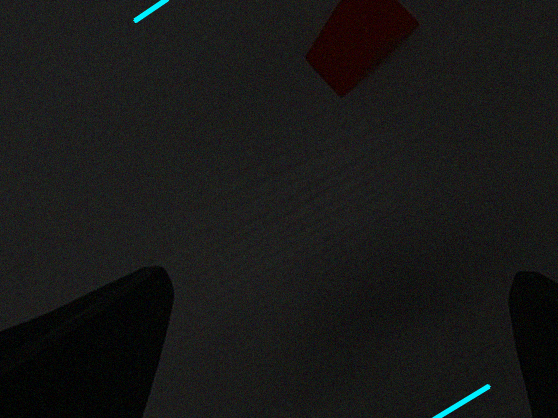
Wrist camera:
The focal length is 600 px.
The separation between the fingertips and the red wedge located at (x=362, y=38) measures 0.130 m.
